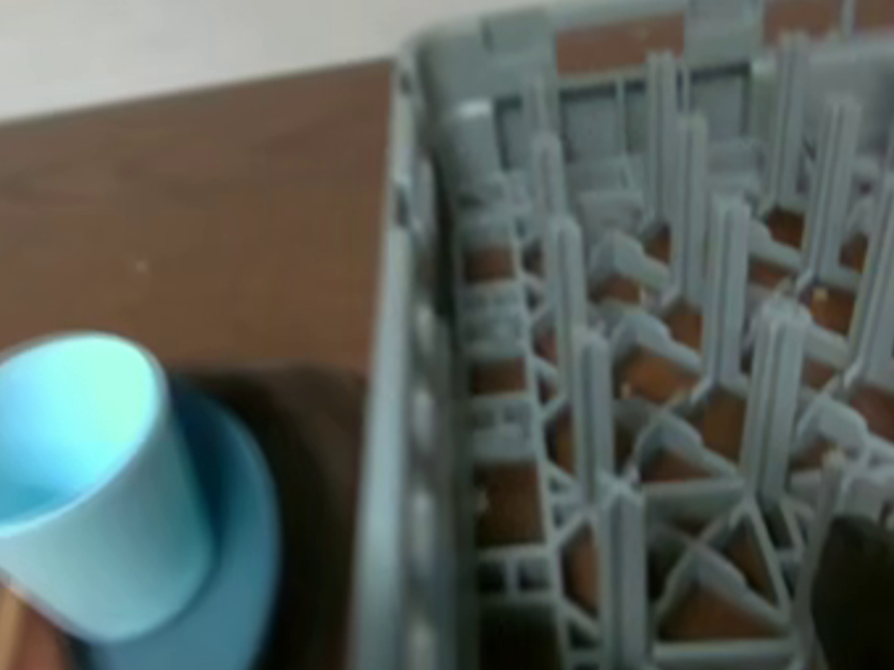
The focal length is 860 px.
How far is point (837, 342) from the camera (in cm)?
32.5
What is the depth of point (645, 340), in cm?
34.7
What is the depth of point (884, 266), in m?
0.297
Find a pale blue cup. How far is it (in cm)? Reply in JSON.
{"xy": [48, 458], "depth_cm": 29.0}
